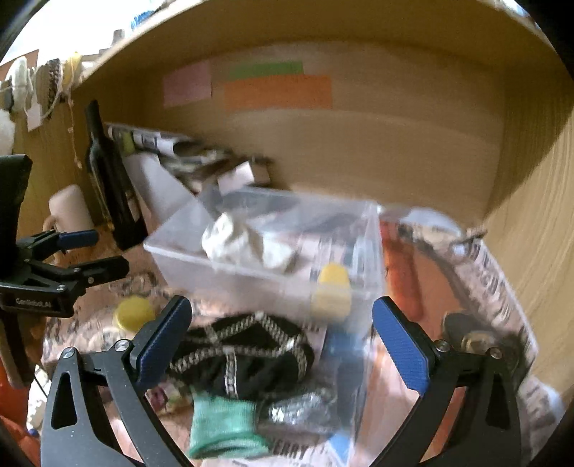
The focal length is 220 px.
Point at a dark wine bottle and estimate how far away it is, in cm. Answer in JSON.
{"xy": [110, 180], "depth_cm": 28.5}
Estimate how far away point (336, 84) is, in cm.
28.3
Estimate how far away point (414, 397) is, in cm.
13.1
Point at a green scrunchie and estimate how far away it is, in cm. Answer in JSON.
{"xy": [224, 424], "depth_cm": 10.4}
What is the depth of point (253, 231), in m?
0.284
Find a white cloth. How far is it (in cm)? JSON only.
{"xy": [230, 240], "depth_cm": 25.2}
